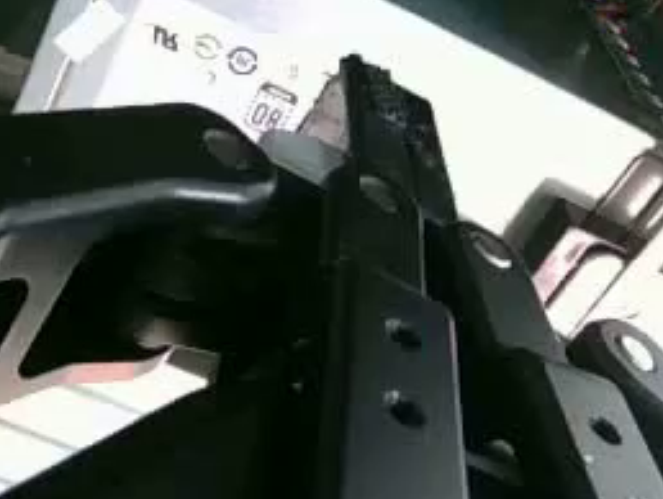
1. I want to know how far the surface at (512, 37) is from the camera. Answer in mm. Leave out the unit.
233
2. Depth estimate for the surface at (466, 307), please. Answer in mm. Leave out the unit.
115
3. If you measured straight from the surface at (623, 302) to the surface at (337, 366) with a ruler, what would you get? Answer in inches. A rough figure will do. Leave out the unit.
6
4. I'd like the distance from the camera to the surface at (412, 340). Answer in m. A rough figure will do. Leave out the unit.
0.10
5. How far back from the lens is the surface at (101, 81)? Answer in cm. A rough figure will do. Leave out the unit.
22
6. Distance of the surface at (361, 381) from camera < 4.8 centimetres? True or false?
false
